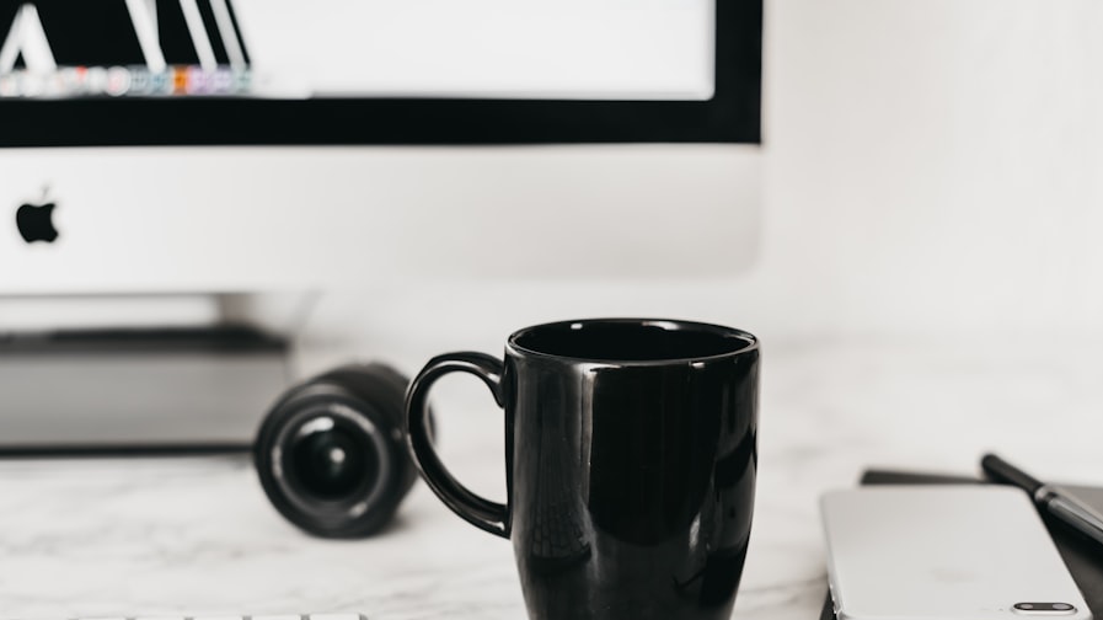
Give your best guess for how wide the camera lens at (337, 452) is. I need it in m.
Around 0.068 m across.
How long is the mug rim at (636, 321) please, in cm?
8.0 cm, roughly.
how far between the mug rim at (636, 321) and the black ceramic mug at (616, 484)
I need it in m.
It comes to 0.077 m.
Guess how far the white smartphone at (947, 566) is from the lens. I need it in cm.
Maybe 58.9 cm.
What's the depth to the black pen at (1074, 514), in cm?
63.2 cm.
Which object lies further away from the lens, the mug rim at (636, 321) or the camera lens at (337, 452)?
My answer is the camera lens.
